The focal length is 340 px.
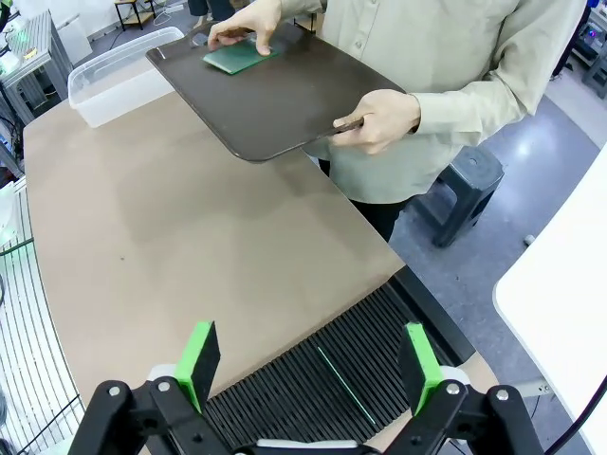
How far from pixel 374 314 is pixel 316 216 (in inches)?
8.02

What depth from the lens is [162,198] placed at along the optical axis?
2.032 feet

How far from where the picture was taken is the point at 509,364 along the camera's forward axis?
1.256 metres

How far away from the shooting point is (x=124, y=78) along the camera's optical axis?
0.803 m

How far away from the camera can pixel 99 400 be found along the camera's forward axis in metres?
0.078

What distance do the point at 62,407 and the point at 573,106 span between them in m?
3.716

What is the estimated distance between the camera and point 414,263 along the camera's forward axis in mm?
1489

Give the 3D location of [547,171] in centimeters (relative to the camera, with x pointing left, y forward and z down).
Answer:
(-161.2, 181.3, -42.3)

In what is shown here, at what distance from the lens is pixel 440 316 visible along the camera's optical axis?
0.487 metres

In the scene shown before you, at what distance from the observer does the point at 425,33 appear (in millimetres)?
423

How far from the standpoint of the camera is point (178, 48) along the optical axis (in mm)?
537

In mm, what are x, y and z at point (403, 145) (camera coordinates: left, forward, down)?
(-181, 585, -163)

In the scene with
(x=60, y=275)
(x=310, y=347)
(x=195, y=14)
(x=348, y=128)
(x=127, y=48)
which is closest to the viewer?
(x=348, y=128)

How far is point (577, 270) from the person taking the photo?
56.8 cm

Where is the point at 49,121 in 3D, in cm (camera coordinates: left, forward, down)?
(71.8, 73.3, -32.1)

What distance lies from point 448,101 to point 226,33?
0.408m

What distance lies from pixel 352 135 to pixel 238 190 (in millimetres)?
286

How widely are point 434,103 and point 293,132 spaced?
0.644ft

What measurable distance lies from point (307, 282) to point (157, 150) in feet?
1.424

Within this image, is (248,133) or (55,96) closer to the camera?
(248,133)

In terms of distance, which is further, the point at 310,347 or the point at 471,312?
the point at 471,312

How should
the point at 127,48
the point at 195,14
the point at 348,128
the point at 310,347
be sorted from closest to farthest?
the point at 348,128, the point at 310,347, the point at 127,48, the point at 195,14

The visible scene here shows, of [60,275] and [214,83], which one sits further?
[60,275]
